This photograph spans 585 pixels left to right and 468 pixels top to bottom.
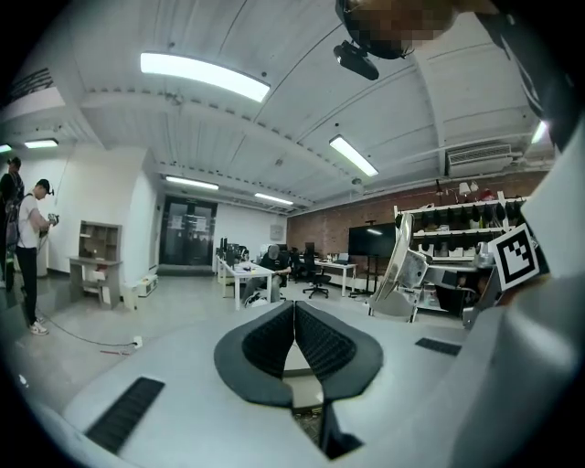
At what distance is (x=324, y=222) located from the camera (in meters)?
4.53

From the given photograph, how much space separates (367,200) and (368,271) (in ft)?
6.11

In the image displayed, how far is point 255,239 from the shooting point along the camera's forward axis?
16.721ft

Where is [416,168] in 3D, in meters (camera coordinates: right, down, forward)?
(2.650, -1.375, 2.226)

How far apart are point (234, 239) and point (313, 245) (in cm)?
275.8

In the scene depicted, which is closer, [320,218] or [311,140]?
[311,140]

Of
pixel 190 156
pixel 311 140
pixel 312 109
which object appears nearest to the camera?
pixel 312 109

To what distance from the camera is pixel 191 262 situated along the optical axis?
3.94 meters

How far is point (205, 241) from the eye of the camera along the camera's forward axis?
13.842 ft

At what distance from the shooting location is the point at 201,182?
8.498ft

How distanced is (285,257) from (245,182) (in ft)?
7.79

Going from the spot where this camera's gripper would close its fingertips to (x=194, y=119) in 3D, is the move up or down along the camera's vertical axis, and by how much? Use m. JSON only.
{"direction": "up", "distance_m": 1.520}

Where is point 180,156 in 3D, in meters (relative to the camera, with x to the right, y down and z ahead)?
(-2.331, -1.561, 2.156)

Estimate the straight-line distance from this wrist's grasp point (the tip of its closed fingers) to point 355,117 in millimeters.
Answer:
2240

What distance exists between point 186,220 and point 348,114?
5.07m

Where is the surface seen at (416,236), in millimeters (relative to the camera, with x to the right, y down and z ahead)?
(2238, 75, 2020)

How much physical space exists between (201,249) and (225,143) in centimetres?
358.3

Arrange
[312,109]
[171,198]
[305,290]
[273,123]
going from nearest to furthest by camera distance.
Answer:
[312,109] < [273,123] < [305,290] < [171,198]

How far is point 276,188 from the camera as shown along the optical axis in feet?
13.16

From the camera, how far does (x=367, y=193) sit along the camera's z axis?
3.37 metres

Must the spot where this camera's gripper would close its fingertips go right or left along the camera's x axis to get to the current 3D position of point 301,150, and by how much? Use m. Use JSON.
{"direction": "right", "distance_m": 0.123}

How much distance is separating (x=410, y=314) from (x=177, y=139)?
13.059 ft

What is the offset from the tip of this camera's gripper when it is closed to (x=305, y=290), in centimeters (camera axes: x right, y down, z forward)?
(29.2, 137.1, 310.4)

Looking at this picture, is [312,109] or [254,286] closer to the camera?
[312,109]

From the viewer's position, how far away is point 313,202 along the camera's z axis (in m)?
4.97

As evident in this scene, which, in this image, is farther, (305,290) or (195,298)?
(305,290)

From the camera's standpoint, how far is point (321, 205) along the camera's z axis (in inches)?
183.27
